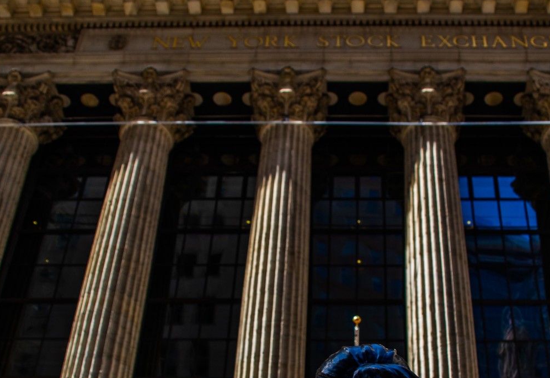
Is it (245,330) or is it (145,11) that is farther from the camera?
(145,11)

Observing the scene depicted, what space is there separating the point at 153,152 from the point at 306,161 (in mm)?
3492

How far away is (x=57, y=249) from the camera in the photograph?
21.8m

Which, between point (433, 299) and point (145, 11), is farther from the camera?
point (145, 11)

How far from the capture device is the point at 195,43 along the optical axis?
23.0m

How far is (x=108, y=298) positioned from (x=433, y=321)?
6.29 metres

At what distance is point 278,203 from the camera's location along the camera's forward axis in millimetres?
19223

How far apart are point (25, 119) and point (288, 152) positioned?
647 cm

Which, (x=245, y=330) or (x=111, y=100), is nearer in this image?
(x=245, y=330)

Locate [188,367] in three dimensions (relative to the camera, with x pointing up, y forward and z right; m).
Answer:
(-3.78, 19.02, -1.83)

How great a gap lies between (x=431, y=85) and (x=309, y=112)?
2957 mm

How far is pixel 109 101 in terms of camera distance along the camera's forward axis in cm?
2312

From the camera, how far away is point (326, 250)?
20.9m

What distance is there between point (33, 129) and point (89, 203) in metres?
2.21

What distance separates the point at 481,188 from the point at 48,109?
10.8m

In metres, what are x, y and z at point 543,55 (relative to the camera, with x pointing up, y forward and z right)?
(3.28, 21.96, 6.58)

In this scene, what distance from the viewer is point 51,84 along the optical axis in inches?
890

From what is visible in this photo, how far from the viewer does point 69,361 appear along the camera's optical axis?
1691 cm

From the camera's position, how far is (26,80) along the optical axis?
2273 centimetres

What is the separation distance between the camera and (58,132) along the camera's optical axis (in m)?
22.7

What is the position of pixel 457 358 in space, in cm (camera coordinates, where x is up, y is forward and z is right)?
(-308, 1598, 330)
